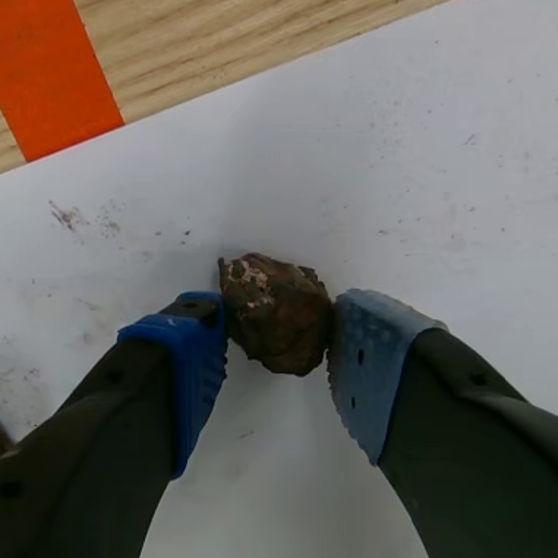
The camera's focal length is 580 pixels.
1. will need to grip the small brown mineral, how wide is it
[a] 45 millimetres [b] 24 millimetres
b
2. i need the depth for the white paper
[a] 68 millimetres [b] 169 millimetres [c] 107 millimetres [d] 267 millimetres
c
